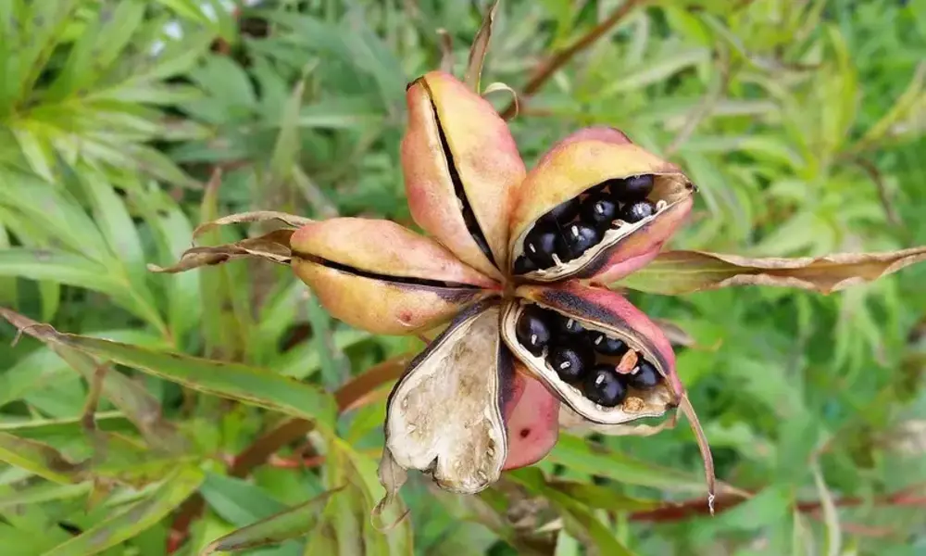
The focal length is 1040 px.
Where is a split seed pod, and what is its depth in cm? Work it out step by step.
Position in the image: (382, 275)
Edges: (292, 249), (490, 294)
Apparent span = √((490 − 292)² + (294 − 249)²) = 203 px
Actual span ≈ 3.4 cm
Depth = focal length × actual span / apparent span = 1040 × 3.4 / 203 = 17.4 cm
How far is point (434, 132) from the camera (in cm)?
17.8
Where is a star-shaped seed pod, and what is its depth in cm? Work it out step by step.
Position in the image: (505, 286)
Edges: (490, 483), (494, 108)
Apparent span = √((494 − 490)² + (483 − 108)²) = 375 px
Actual span ≈ 6.3 cm
Depth = focal length × actual span / apparent span = 1040 × 6.3 / 375 = 17.5 cm
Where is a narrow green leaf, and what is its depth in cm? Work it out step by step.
Position in the image: (218, 378)
Edges: (60, 336), (335, 409)
Apparent span = √((335 − 60)² + (409 − 336)²) = 285 px
Actual span ≈ 5.7 cm
Depth = focal length × actual span / apparent span = 1040 × 5.7 / 285 = 20.8 cm
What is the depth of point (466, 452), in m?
0.17
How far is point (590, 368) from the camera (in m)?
0.17
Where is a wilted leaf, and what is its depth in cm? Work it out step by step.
Position in the image: (233, 252)
Edges: (148, 269), (287, 243)
Apparent span = √((287 − 148)² + (269 − 243)²) = 141 px
Actual span ≈ 2.5 cm
Depth = focal length × actual span / apparent span = 1040 × 2.5 / 141 = 18.4 cm
